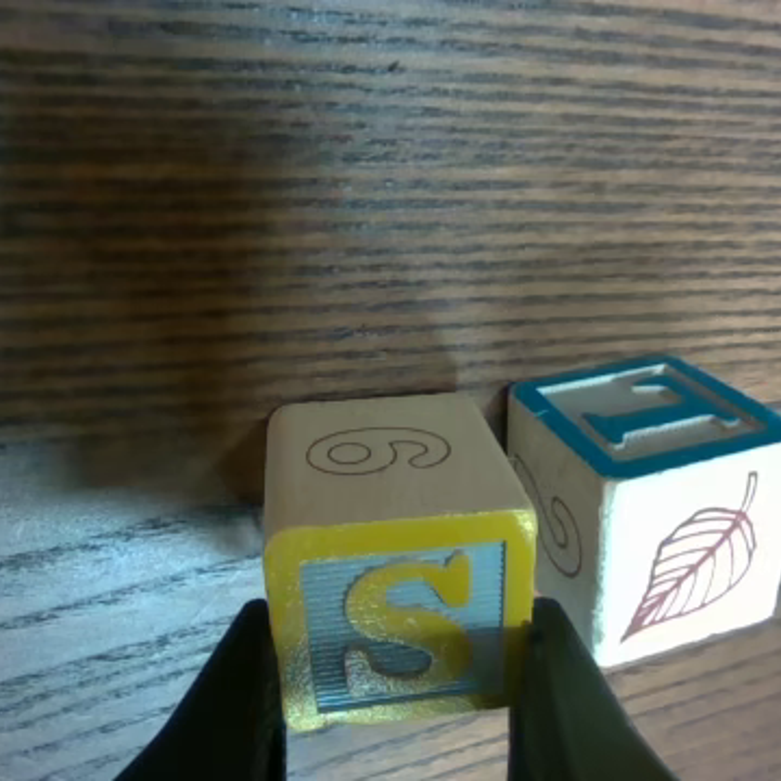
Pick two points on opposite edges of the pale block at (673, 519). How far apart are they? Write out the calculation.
Actual size ≈ 4.1 cm
Endpoints: (640, 360), (699, 638)
Size in pixels = √((699 - 640)² + (638 - 360)²) = 284 px
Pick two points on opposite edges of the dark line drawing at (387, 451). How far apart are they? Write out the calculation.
Actual size ≈ 1.8 cm
Endpoints: (306, 451), (450, 451)
Size in pixels = 450 - 306 = 144 px
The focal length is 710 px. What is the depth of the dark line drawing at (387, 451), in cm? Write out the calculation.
Depth = focal length × actual size / size in pixels = 710 × 1.8 / 144 = 8.9 cm
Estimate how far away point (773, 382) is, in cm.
12.4
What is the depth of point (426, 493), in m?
0.079
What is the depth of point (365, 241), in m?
0.094
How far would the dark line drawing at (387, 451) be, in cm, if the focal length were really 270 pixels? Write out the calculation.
Depth = focal length × actual size / size in pixels = 270 × 1.8 / 144 = 3.4 cm
